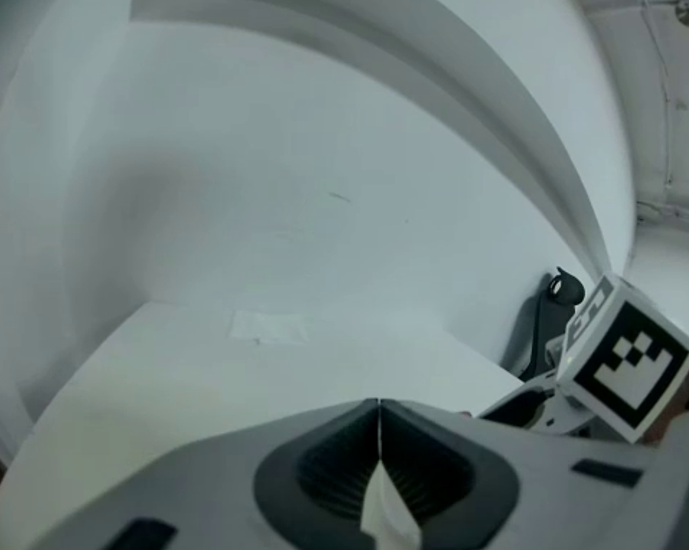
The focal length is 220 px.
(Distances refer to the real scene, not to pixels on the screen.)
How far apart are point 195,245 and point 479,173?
746 mm

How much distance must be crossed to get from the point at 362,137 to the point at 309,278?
1.072 feet

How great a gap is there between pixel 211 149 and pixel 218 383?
39.1 centimetres

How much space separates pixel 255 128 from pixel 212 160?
3.85 inches

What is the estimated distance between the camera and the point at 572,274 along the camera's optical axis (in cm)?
101.9

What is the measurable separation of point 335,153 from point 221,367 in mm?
432

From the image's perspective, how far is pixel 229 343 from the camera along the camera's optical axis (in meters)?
0.33

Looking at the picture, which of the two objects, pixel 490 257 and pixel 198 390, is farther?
pixel 490 257

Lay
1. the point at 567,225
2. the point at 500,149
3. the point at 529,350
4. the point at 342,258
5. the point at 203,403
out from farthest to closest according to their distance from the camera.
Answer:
the point at 529,350, the point at 567,225, the point at 500,149, the point at 342,258, the point at 203,403

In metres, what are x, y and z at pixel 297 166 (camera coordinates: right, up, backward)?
(-0.096, 0.213, -0.412)

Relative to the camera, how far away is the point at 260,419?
0.694 ft

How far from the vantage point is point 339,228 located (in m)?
0.47

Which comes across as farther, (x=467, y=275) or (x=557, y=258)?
(x=557, y=258)

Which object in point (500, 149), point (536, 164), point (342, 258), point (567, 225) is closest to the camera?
point (342, 258)

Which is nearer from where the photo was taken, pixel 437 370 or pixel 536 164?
pixel 437 370

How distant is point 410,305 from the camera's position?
0.58 m

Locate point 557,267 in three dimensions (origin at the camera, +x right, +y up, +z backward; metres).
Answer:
(1.117, 0.067, -0.828)

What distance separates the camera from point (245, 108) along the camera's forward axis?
1.161 ft

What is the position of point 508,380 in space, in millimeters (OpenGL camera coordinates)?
(380, -250, -386)

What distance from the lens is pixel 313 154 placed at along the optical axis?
415 millimetres

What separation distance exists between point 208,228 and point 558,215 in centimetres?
139.3

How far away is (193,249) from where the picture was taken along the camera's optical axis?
1.278 feet

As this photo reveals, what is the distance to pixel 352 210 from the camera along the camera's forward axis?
0.47 metres
